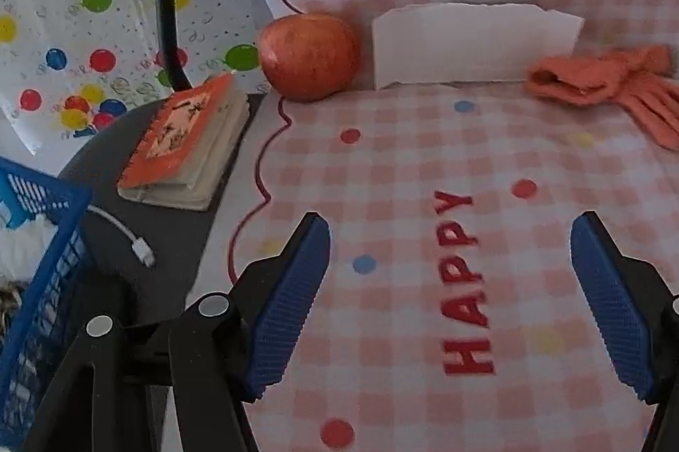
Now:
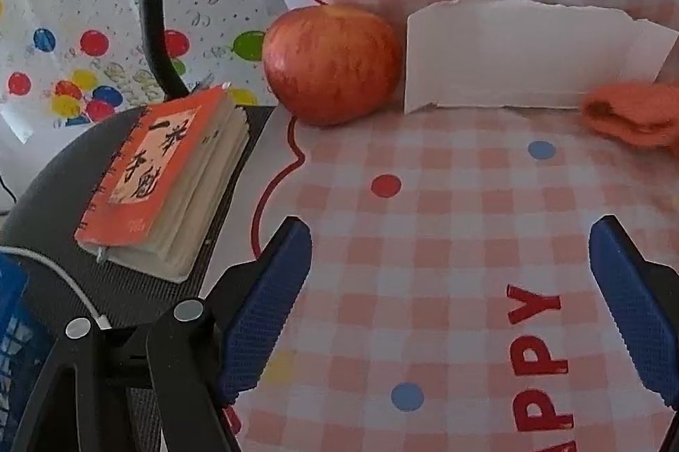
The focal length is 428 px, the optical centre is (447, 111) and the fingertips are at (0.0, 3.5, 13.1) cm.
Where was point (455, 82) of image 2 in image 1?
[411, 66]
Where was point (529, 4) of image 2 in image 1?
[459, 5]
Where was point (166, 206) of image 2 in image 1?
[194, 151]
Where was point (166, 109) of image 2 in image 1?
[186, 94]
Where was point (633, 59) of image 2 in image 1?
[549, 41]
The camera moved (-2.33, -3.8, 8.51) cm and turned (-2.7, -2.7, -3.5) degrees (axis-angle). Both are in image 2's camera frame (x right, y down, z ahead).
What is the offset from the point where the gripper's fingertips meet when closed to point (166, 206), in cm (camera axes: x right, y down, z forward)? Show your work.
Match in image 1: (194, 151)
Lens distortion: too large to triangulate
Estimated depth ≈ 15.9 cm
Right of the camera ≈ -12.7 cm
Down from the camera ≈ 4.3 cm
From the fingertips = (right, down, depth) - fingertips = (-12.7, 4.3, 15.9) - (0.0, 3.5, 13.1) = (-12.7, 0.8, 2.8) cm
Would closing now pinch that exact spot? no
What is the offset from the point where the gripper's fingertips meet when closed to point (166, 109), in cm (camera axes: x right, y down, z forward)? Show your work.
Match in image 1: (186, 94)
Lens distortion: too large to triangulate
Estimated depth ≈ 21.3 cm
Right of the camera ≈ -16.6 cm
Down from the camera ≈ -0.1 cm
From the fingertips = (right, down, depth) - fingertips = (-16.6, -0.1, 21.3) - (0.0, 3.5, 13.1) = (-16.6, -3.6, 8.2) cm
Would closing now pinch that exact spot? no
